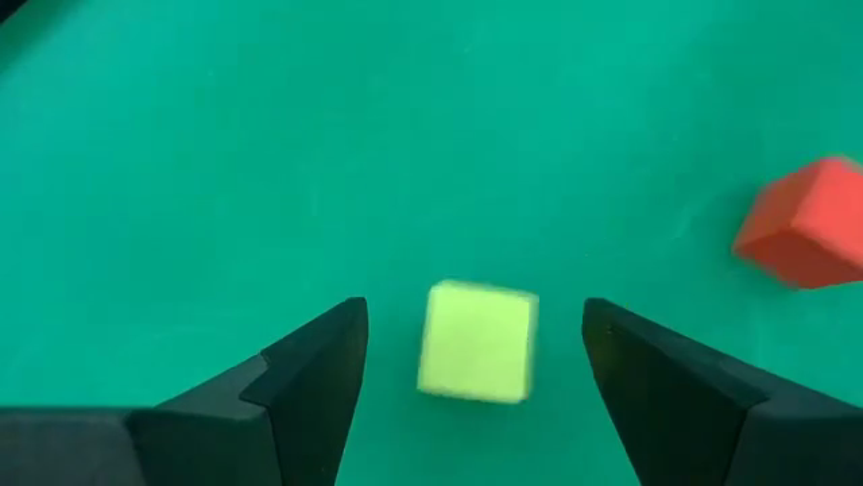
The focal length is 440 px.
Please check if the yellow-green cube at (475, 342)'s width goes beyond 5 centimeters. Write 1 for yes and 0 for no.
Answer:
0
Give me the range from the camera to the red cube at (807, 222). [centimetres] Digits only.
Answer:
13
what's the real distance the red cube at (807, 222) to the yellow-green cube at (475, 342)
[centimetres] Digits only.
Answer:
11
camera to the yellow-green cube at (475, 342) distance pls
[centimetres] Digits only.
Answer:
13
